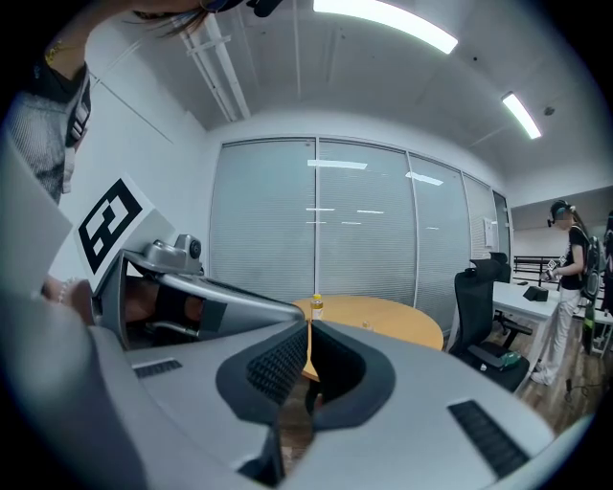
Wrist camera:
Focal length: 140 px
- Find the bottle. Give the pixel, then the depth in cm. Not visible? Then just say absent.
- 317,307, 74 cm
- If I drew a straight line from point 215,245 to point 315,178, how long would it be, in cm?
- The direct distance between point 215,245 and point 315,178 works out to 119 cm.
